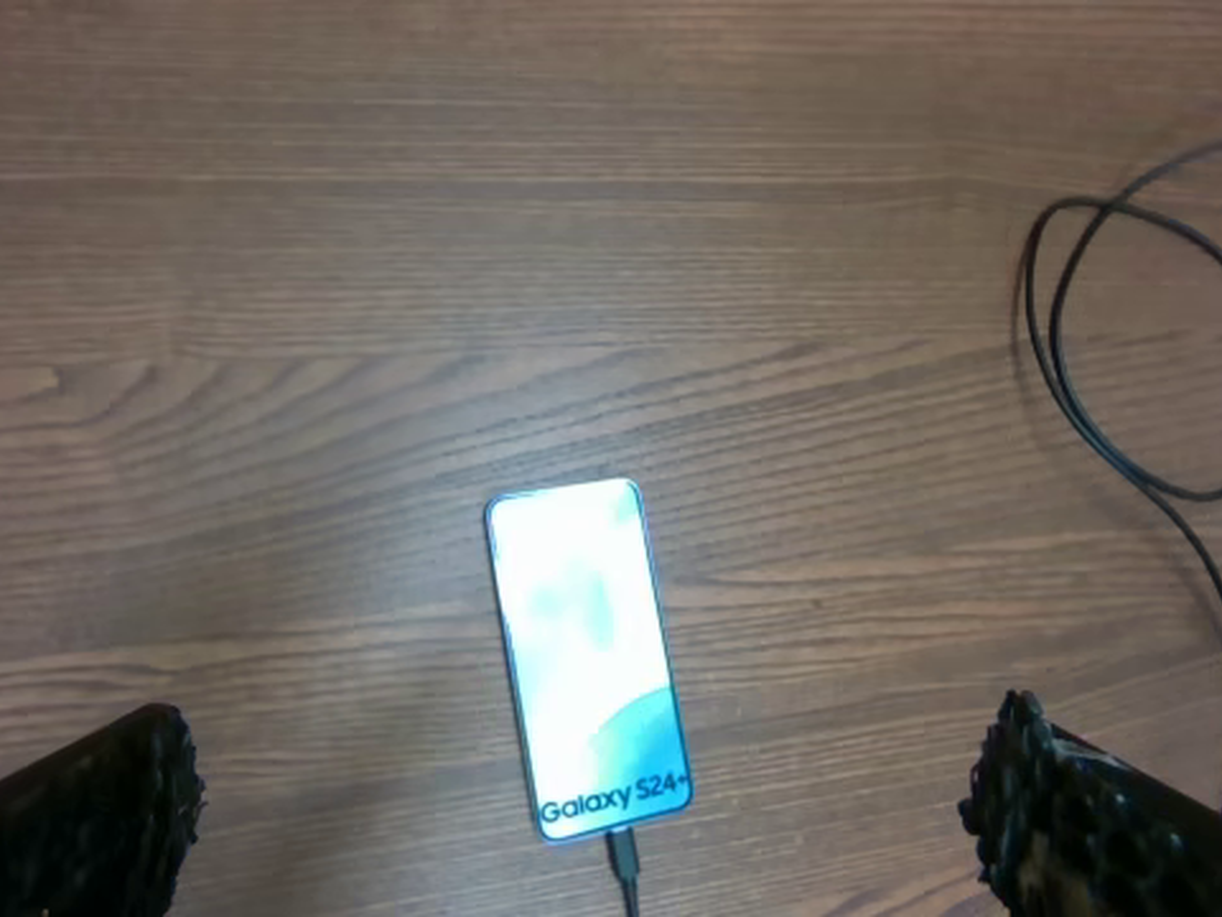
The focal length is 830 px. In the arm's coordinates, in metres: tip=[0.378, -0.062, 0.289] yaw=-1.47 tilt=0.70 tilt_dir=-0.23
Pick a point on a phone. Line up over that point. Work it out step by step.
Phone: at (579, 597)
Going straight down, the gripper lands at: (423, 660)
Gap right in the picture ≈ 0.070 m
Gap up in the picture ≈ 0.029 m
Picture right, in the arm's axes = (cos(yaw), sin(yaw)) = (cos(-1.47), sin(-1.47)) = (0.101, -0.995)
Picture up, in the arm's axes = (-sin(yaw), cos(yaw)) = (0.995, 0.101)
Move = gap right × picture right + gap up × picture up = 0.070 × (0.101, -0.995) + 0.029 × (0.995, 0.101) = (0.036, -0.067) m
Goal = tip + move = (0.378, -0.062) + (0.036, -0.067) = (0.414, -0.129) m
Distance to move = √(0.036² + (-0.067)²) = 0.076 m
Lined up before moving (within 0.02 m)? 0.076 ≥ 0.02, so no
